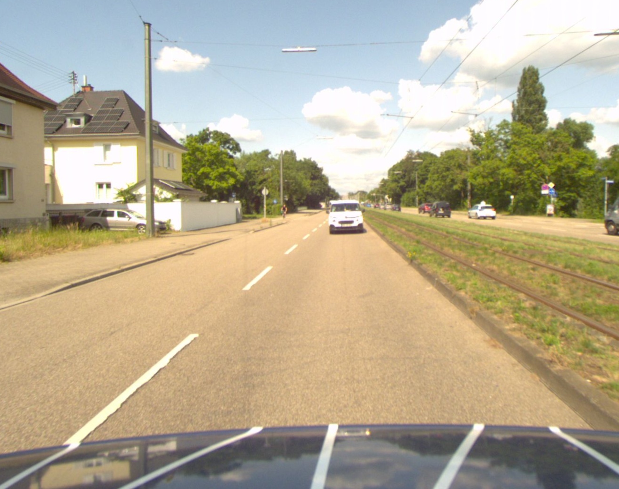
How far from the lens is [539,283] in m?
7.33

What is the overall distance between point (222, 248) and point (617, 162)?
39405 millimetres

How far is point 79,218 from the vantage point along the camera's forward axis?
87.9 ft

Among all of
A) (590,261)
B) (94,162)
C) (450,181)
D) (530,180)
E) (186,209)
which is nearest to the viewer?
(590,261)

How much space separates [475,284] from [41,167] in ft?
76.2

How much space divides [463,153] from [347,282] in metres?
69.3

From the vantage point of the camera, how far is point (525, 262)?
395 inches

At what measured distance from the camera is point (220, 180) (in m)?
55.3

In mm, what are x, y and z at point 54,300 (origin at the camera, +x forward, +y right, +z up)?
(8917, -4964, -1062)

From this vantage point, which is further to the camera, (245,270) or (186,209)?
(186,209)

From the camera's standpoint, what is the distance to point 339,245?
16565mm

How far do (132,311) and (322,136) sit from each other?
1579 inches

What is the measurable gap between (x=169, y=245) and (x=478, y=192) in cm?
6143

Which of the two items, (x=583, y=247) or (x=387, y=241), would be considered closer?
(x=583, y=247)

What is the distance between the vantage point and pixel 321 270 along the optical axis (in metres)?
11.0

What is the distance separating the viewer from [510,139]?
53899 millimetres

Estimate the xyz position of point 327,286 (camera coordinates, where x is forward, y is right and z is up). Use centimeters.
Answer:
(892, 42, -83)

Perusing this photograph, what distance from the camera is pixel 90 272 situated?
11817mm

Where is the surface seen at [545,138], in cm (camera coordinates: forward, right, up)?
(4257, 2478, 1105)

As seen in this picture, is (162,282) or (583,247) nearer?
(162,282)

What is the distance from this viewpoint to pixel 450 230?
2039cm

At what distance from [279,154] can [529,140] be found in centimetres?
4169

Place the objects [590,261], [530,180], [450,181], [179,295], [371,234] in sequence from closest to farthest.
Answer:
1. [179,295]
2. [590,261]
3. [371,234]
4. [530,180]
5. [450,181]
